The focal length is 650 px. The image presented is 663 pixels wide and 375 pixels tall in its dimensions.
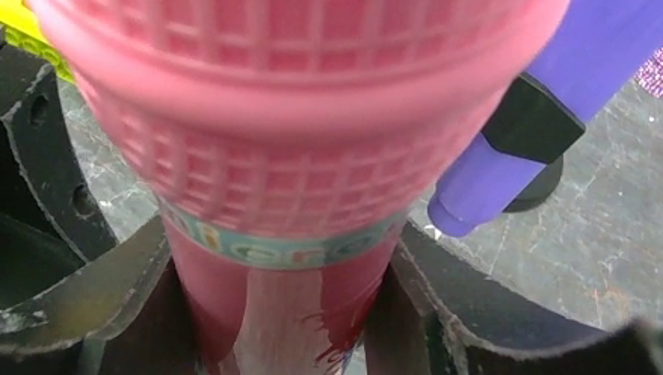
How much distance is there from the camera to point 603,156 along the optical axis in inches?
21.07

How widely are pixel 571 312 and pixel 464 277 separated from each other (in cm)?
39.3

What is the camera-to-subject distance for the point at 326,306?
0.294 feet

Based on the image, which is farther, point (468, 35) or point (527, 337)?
point (527, 337)

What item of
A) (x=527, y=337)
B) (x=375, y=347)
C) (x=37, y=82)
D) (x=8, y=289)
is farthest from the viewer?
(x=8, y=289)

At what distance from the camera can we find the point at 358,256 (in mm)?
80

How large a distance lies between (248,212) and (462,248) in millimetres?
407

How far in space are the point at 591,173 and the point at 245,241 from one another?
19.70 inches

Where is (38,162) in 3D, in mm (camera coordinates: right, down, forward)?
(-68, -6, 146)

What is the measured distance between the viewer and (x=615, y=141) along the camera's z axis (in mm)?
549

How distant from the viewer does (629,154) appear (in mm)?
545

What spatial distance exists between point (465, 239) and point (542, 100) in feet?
0.817

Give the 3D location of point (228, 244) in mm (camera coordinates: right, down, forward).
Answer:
(-11, 6, 72)

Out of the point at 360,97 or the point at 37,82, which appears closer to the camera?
the point at 360,97

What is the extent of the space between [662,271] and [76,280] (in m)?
0.489

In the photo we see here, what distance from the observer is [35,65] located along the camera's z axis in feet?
0.466

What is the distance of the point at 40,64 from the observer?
0.468 ft

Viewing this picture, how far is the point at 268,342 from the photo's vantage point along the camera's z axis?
3.78 inches

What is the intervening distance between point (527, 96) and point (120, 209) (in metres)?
0.272

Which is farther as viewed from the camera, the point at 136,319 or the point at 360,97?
the point at 136,319

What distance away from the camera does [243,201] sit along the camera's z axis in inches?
2.40

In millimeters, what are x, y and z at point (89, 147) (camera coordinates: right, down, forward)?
(-159, -26, 419)

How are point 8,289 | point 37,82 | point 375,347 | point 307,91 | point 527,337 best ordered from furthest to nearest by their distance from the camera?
1. point 8,289
2. point 37,82
3. point 375,347
4. point 527,337
5. point 307,91
